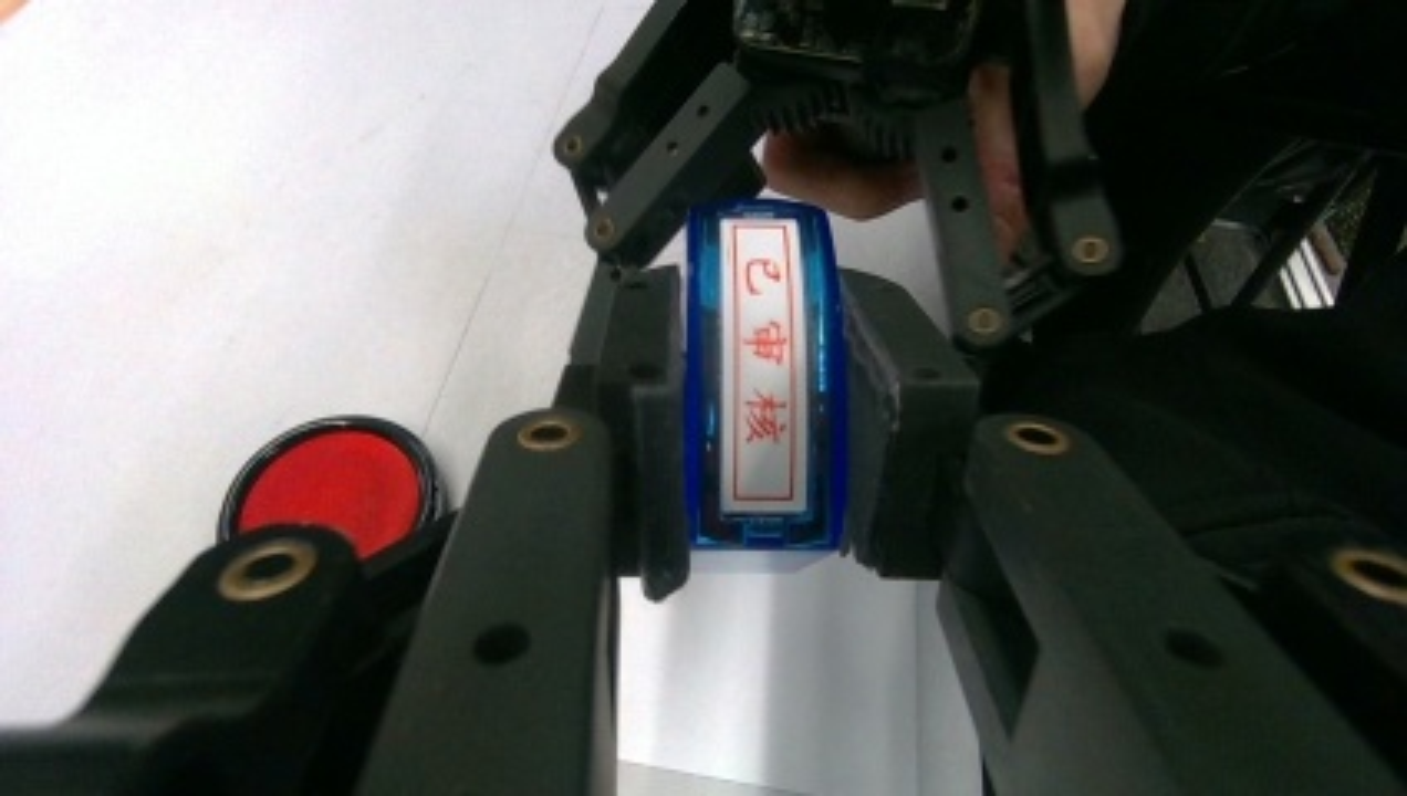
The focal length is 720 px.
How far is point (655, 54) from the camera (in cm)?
15.9
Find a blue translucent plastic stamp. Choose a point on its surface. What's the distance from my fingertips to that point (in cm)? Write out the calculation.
Where the fingertips would meet: at (735, 366), depth ~ 10.8 cm
Blue translucent plastic stamp: at (764, 406), depth ~ 10.1 cm
Forward = object depth - fingertip depth = 10.1 - 10.8 = -0.7 cm
Right of the fingertips ~ 0.4 cm
Down from the fingertips ~ 0.6 cm
Straight-line distance = sqrt(forward**2 + right**2 + down**2) = sqrt((-0.7)**2 + 0.4**2 + 0.6**2) = 1.0 cm
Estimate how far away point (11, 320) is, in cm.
27.9
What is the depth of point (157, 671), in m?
0.051
